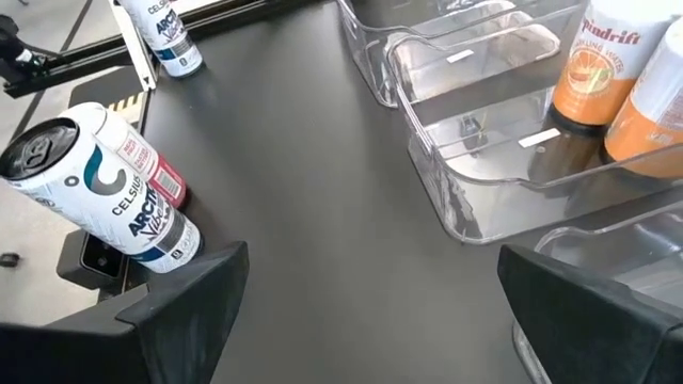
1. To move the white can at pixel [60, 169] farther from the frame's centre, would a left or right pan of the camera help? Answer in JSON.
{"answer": "right"}
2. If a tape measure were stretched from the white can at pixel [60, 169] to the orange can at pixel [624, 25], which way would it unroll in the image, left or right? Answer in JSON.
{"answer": "right"}
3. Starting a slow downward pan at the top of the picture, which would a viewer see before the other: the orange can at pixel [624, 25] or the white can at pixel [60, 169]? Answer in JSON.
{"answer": "the orange can"}
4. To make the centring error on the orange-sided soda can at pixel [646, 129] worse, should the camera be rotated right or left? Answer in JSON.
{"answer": "left"}
